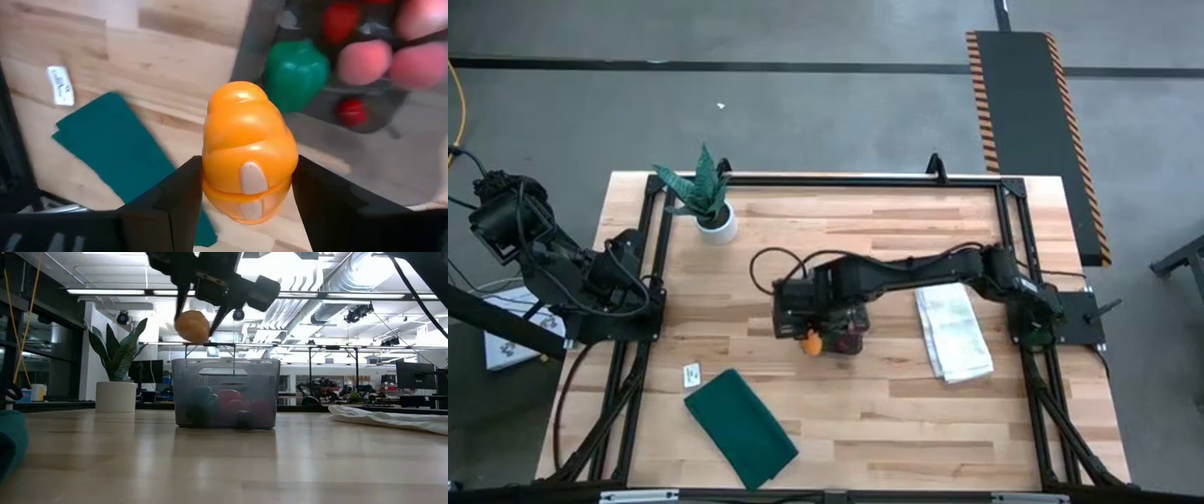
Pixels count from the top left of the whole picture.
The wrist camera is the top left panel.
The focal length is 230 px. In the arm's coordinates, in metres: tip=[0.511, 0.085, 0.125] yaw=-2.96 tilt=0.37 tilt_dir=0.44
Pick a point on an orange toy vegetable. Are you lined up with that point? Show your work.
Orange toy vegetable: at (249, 149)
Where the gripper would land: (250, 165)
Gap right in the image ≈ 0.003 m
Gap up in the image ≈ 0.019 m
Image right, in the arm's axes = (cos(yaw), sin(yaw)) = (cos(-2.96), sin(-2.96)) = (-0.984, -0.181)
Image up, in the arm's axes = (-sin(yaw), cos(yaw)) = (0.181, -0.984)
Move = gap right × image right + gap up × image up = 0.003 × (-0.984, -0.181) + 0.019 × (0.181, -0.984) = (0.000, -0.019) m
Target = tip + move = (0.511, 0.085) + (0.000, -0.019) = (0.511, 0.066) m
Distance to move = √(0.000² + (-0.019)²) = 0.019 m
Lined up (within 0.02 m)? 0.019 < 0.02, so yes
